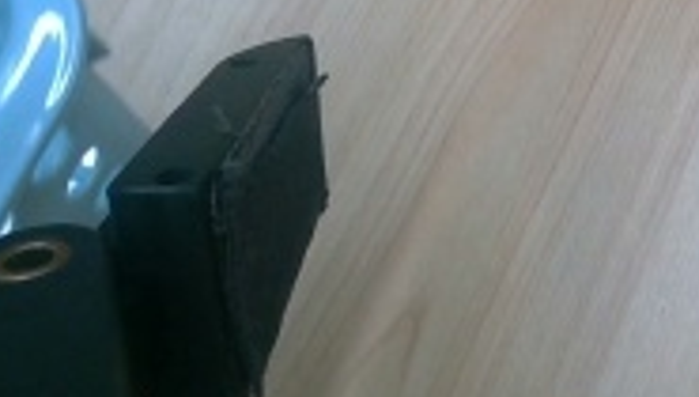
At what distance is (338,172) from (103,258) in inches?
4.50

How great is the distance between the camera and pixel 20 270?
0.08 m

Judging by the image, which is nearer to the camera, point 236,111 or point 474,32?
point 236,111

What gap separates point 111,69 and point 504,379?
0.368ft

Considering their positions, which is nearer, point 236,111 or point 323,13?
point 236,111

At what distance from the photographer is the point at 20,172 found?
4.28 inches

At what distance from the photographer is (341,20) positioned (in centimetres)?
19.6

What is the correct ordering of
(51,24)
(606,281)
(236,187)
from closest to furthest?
1. (236,187)
2. (51,24)
3. (606,281)

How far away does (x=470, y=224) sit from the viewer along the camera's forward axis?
0.18m

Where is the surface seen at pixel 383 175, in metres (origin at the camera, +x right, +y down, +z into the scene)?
(0.008, -0.005, 0.189)

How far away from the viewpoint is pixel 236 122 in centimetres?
8.7

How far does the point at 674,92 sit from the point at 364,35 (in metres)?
0.08

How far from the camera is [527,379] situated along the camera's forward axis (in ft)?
0.59

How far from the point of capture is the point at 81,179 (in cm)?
15.6

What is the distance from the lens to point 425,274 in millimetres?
184

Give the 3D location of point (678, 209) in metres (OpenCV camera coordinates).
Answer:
(0.076, 0.003, 0.182)

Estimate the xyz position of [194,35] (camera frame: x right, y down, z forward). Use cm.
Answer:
(-3.5, -3.8, 19.8)

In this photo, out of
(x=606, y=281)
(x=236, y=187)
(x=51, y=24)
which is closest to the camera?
(x=236, y=187)

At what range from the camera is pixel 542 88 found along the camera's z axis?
0.19m

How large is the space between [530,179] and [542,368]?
42 millimetres

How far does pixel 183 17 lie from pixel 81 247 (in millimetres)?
130

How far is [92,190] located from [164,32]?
0.176ft

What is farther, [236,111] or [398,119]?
[398,119]
